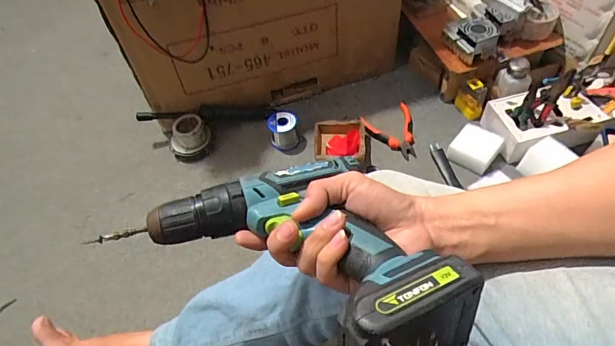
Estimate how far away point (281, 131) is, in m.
0.91
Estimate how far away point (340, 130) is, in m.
0.89
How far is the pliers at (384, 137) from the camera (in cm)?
92.8
